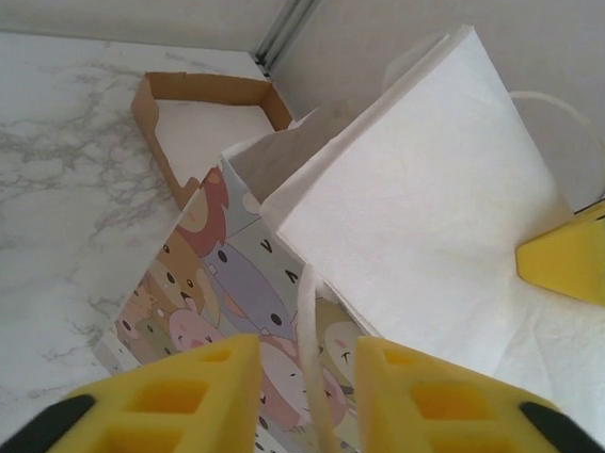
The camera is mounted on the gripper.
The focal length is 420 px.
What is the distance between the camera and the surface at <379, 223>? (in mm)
About 153 millimetres
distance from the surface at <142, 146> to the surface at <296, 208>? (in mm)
About 405 millimetres
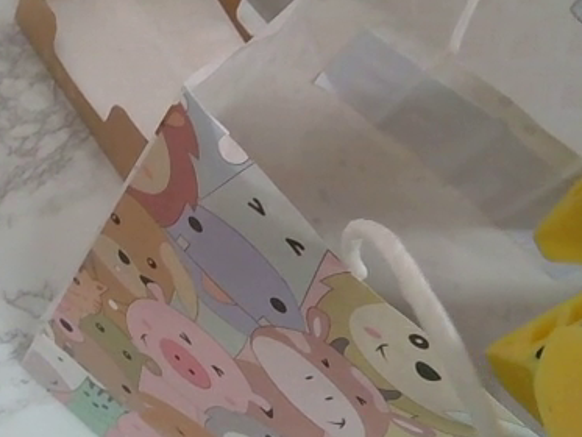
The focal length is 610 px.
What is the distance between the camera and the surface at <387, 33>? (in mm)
About 249 millimetres
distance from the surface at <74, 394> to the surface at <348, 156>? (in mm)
About 209 millimetres
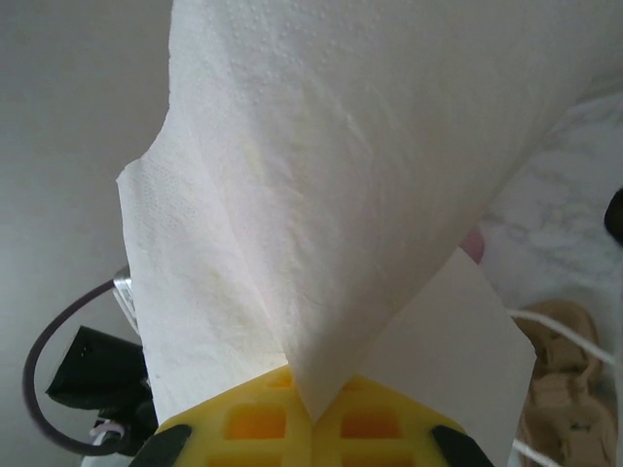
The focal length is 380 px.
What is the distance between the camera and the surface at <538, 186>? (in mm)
About 635 millimetres
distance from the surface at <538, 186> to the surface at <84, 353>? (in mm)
About 676 millimetres
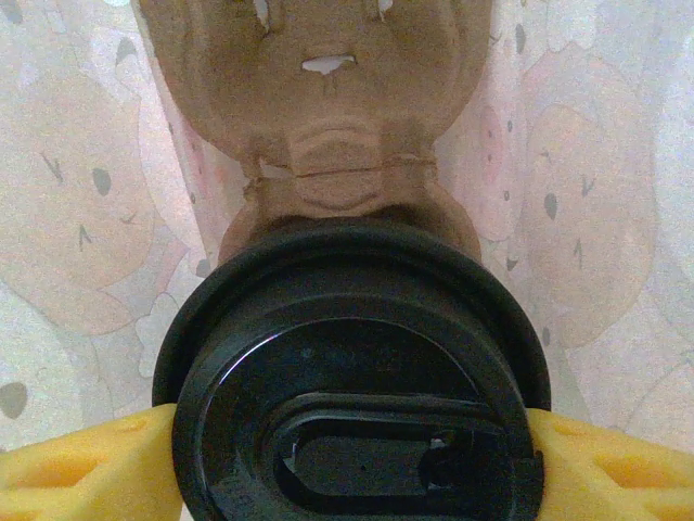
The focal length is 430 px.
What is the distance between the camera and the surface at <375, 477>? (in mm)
About 81 millimetres
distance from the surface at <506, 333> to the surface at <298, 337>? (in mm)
About 47 millimetres
